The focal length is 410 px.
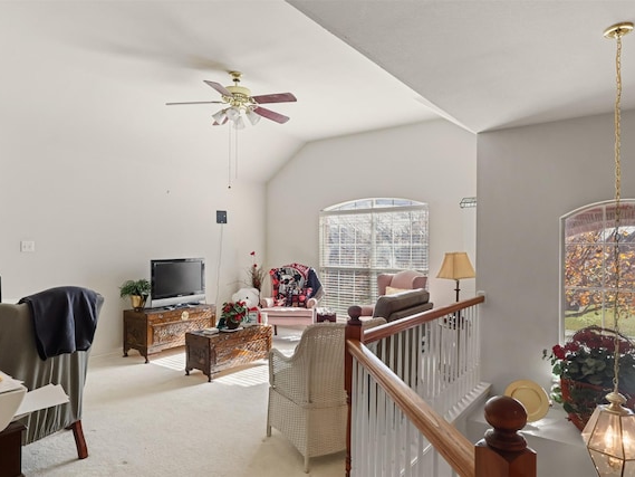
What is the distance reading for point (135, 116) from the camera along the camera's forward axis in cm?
492

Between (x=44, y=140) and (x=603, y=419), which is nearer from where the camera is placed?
(x=603, y=419)

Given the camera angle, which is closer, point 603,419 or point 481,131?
point 603,419

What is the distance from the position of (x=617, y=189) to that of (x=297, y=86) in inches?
125

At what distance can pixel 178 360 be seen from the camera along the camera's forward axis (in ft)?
16.9

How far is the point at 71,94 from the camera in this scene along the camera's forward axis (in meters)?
4.31

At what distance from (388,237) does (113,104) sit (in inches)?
158

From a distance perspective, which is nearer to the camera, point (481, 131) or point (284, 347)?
point (481, 131)

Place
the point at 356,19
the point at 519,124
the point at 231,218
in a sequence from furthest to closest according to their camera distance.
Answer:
the point at 231,218, the point at 519,124, the point at 356,19

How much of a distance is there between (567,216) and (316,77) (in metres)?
2.74

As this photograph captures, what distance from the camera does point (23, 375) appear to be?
2.55m

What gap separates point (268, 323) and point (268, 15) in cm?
410

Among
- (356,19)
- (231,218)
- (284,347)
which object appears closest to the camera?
(356,19)

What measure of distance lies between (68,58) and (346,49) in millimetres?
2501

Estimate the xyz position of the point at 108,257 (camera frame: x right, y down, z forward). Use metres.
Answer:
(-2.67, 0.24, 5.35)

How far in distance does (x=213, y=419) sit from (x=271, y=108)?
361cm

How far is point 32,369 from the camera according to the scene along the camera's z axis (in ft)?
8.51

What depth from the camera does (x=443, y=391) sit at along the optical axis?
3150 millimetres

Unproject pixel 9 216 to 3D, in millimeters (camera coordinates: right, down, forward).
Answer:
(-3299, -239, 4492)

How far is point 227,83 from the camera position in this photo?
439 cm

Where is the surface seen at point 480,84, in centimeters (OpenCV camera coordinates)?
(109, -103, 275)

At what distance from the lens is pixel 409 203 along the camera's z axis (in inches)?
241

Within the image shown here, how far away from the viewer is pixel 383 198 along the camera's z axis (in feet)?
20.6
